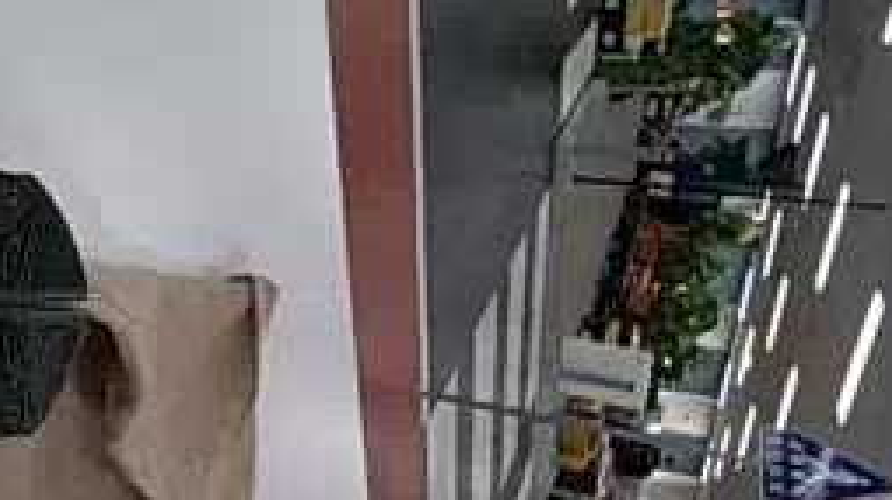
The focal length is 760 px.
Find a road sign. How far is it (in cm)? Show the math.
Position in the image: (823, 470)
Edges: (760, 470), (876, 470)
Size in the image = 876 - 760 = 116 px
Real size: about 43.1 cm
Distance = focal length * real size / size in the image = 760 * 43.1 / 116 = 282.4 cm
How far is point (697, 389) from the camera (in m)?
10.501
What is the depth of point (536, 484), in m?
8.342
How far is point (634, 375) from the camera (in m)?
7.767
